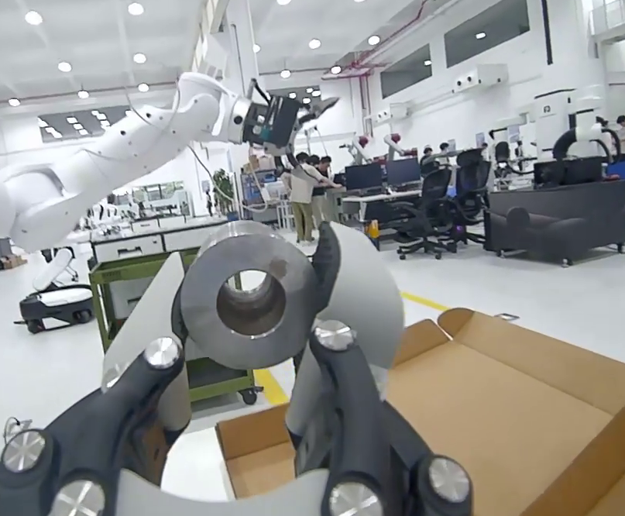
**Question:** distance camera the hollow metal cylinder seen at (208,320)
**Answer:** Approximately 0.11 metres.

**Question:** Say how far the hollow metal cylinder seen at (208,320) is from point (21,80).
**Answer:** ~7.86 metres

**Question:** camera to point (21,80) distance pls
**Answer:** It's about 5.37 metres away.

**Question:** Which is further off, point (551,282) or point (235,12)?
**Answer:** Point (235,12) is more distant.

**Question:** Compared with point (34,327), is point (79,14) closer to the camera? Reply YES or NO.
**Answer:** NO

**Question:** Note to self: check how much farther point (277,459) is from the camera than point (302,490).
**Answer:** About 0.50 metres further away.

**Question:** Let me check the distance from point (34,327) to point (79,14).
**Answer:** They're about 4.31 metres apart.

